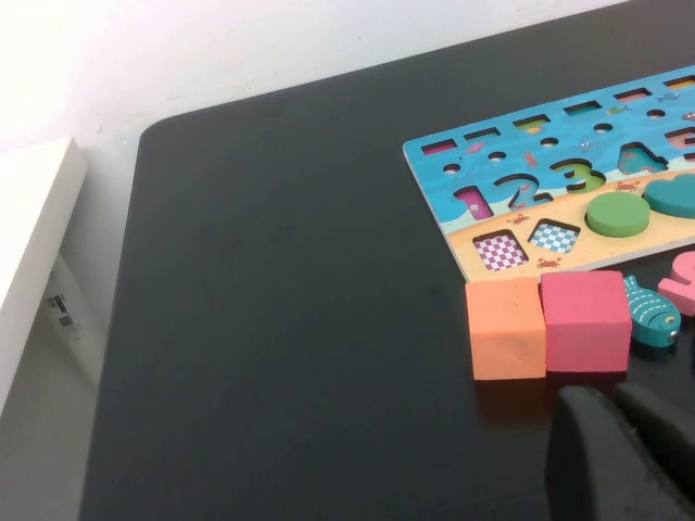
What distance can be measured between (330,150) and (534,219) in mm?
196

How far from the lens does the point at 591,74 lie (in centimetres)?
56.6

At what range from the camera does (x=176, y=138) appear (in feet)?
2.015

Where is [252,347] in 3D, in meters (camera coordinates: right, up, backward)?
(-0.056, -0.047, -0.381)

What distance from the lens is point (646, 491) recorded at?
81 mm

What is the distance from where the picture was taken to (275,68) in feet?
2.130

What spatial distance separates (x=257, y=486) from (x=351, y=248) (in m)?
0.179

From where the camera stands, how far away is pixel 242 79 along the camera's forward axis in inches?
25.59

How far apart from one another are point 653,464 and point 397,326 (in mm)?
286

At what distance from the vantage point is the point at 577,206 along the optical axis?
1.384 ft

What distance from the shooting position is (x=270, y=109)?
627mm

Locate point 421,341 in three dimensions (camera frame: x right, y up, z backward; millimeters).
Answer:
(39, -41, -361)

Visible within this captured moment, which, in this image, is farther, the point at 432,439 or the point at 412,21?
the point at 412,21

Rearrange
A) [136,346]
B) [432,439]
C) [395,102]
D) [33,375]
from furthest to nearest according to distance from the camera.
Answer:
[33,375]
[395,102]
[136,346]
[432,439]

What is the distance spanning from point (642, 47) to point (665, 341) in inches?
14.32

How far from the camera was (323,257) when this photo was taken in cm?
43.5

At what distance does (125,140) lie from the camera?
2.182 ft

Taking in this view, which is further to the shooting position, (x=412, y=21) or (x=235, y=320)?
(x=412, y=21)

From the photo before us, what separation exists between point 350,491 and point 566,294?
137mm

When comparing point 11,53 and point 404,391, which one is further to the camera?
point 11,53

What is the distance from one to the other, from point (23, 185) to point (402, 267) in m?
0.363

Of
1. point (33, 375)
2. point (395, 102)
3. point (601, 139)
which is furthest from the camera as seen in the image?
point (33, 375)

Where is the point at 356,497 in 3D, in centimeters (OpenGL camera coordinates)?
(0.3, -10.2, -29.4)
